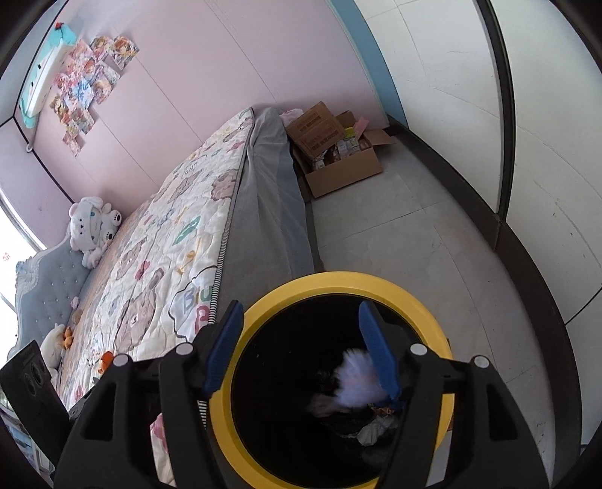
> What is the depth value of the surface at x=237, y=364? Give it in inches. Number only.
10.4
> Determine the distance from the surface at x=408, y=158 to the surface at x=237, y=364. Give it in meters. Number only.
1.337
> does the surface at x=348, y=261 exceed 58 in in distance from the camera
no
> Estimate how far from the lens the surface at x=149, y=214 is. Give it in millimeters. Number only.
1058
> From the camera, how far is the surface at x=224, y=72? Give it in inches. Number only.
43.0
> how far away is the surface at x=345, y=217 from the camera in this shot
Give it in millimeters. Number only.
1139
